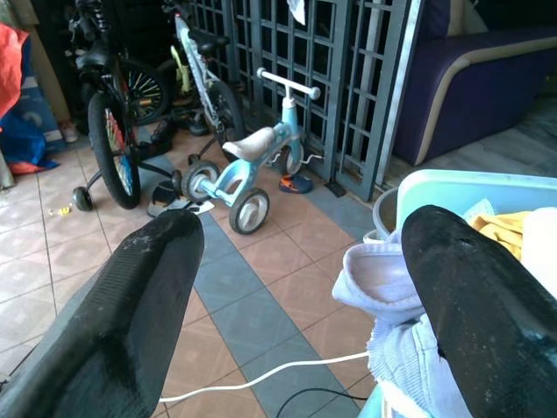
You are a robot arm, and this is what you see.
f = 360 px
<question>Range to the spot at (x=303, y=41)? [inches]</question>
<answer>56.0 inches</answer>
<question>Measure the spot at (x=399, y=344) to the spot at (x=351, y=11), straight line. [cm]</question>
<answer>117.5 centimeters</answer>
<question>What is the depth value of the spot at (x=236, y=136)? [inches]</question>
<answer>59.1 inches</answer>
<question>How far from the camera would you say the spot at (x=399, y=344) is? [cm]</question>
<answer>27.5 centimeters</answer>
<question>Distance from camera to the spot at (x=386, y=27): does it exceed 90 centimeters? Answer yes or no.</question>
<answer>yes</answer>
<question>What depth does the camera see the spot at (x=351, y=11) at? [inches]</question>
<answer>45.9 inches</answer>
